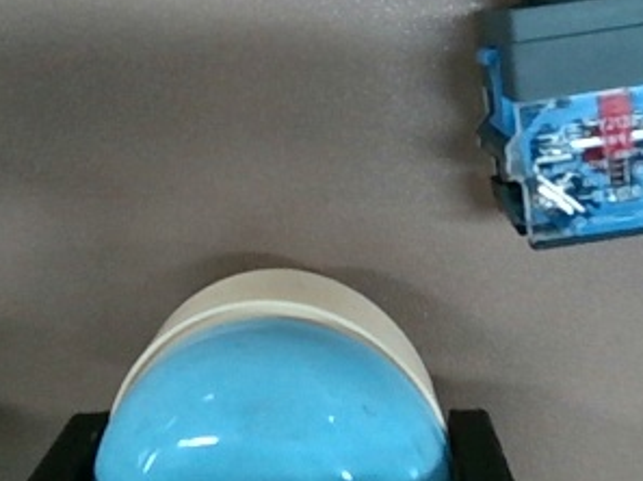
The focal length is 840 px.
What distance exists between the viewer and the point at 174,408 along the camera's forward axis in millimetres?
129

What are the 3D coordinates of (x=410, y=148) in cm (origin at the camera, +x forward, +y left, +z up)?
(16.0, -1.7, 1.8)

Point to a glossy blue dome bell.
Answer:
(278,456)

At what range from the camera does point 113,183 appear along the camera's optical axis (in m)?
0.16

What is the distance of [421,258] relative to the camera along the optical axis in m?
0.17

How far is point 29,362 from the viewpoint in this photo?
0.17 metres

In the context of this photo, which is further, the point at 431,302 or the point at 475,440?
the point at 431,302

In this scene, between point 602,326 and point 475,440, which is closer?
point 475,440

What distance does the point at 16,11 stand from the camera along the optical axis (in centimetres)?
15.5

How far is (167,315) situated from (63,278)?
2.1cm

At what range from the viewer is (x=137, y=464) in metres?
0.13

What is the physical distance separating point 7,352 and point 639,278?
12.5 centimetres

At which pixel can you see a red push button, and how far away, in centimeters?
[594, 53], 12.8 centimeters

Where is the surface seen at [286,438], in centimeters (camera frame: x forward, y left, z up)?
(12.5, 0.5, -2.8)

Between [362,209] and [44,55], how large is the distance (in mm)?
67

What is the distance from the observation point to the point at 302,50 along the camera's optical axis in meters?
0.16

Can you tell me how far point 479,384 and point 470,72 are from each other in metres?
0.06

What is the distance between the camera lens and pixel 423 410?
0.14 m

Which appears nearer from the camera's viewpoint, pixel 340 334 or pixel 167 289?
pixel 340 334
